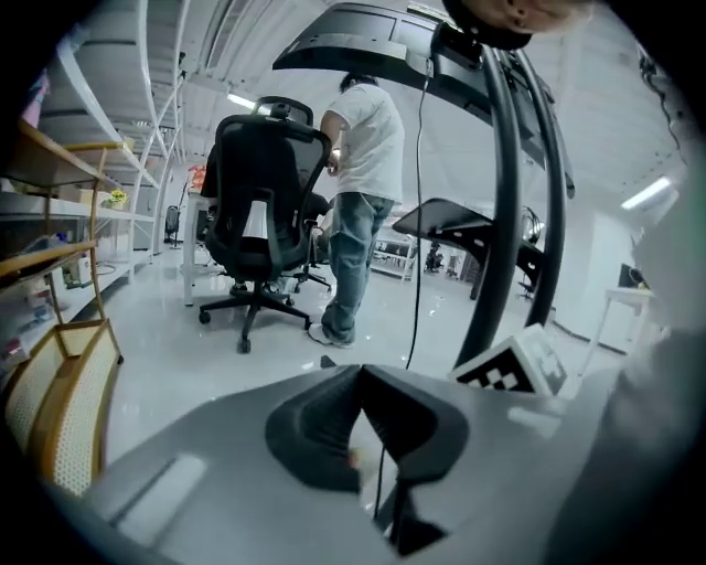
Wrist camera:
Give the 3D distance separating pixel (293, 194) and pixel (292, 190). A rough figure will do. around 2cm
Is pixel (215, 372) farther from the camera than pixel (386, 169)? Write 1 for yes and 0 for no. 0
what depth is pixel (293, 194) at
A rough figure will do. around 66cm
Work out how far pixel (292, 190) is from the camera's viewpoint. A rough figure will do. around 65cm
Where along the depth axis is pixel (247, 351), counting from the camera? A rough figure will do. around 62cm
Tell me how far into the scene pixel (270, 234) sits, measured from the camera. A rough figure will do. around 63cm
